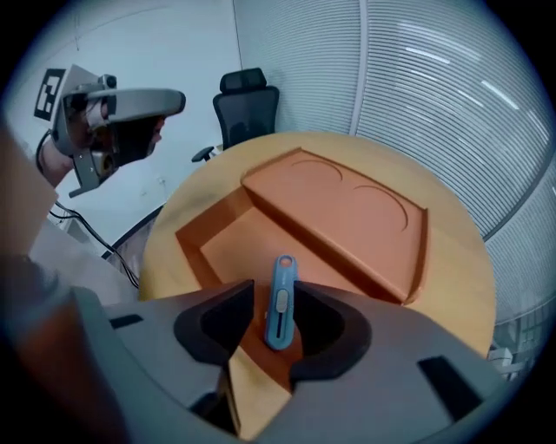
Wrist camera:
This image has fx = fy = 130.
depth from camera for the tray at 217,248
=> about 18.8 centimeters
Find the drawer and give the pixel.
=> not visible
